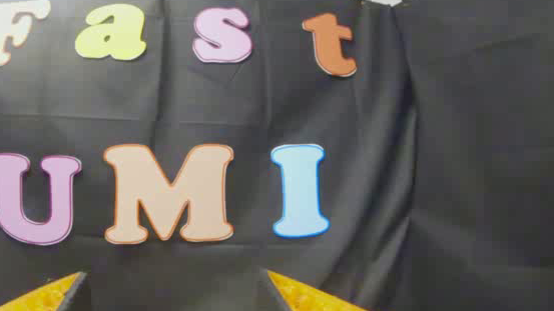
Of point column 36, row 79 and point column 412, row 117, which has the smaller depth?
Answer: point column 36, row 79
For the log: distance between point column 109, row 92 and point column 435, row 260?
Answer: ~46.9 inches
What's the camera's distance to point column 191, row 102?
Answer: ~38.8 inches
